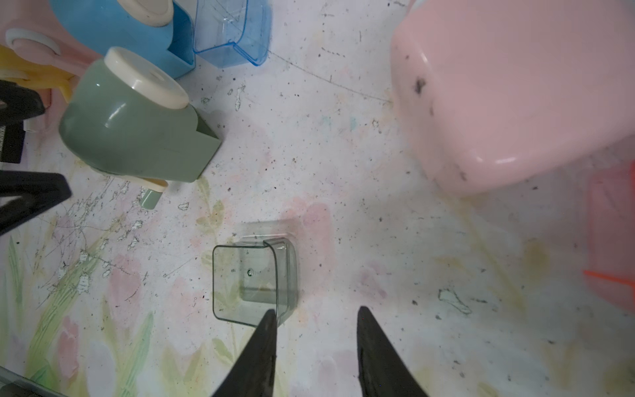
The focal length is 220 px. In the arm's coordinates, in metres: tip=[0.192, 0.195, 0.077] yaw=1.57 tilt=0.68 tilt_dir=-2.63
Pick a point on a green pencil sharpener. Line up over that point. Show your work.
Green pencil sharpener: pixel (134, 134)
Spot straight below the gripper: (350, 283)
Gap right in the picture ≈ -0.125 m
Gap up in the picture ≈ 0.091 m
Picture right, in the arm's axes = (cos(yaw), sin(yaw)) = (cos(1.57), sin(1.57)) = (0.001, 1.000)
Picture up, in the arm's axes = (-sin(yaw), cos(yaw)) = (-1.000, 0.001)
Move = gap right × picture right + gap up × picture up = -0.125 × (0.001, 1.000) + 0.091 × (-1.000, 0.001) = (-0.091, -0.125) m
New position = tip + move = (0.192, 0.195) + (-0.091, -0.125) = (0.101, 0.070) m
Length of the move = √((-0.091)² + (-0.125)²) = 0.155 m
Lined up already (within 0.02 m)? 0.155 ≥ 0.02, so no
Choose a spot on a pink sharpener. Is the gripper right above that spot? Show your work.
Pink sharpener: pixel (509, 93)
Spot straight below the gripper: (350, 283)
Gap right in the picture ≈ 0.066 m
Gap up in the picture ≈ 0.075 m
Picture right, in the arm's axes = (cos(yaw), sin(yaw)) = (cos(1.57), sin(1.57)) = (0.001, 1.000)
Picture up, in the arm's axes = (-sin(yaw), cos(yaw)) = (-1.000, 0.001)
Move = gap right × picture right + gap up × picture up = 0.066 × (0.001, 1.000) + 0.075 × (-1.000, 0.001) = (-0.075, 0.066) m
New position = tip + move = (0.192, 0.195) + (-0.075, 0.066) = (0.117, 0.261) m
Length of the move = √((-0.075)² + 0.066²) = 0.100 m
Lined up (within 0.02 m)? 0.100 ≥ 0.02, so no
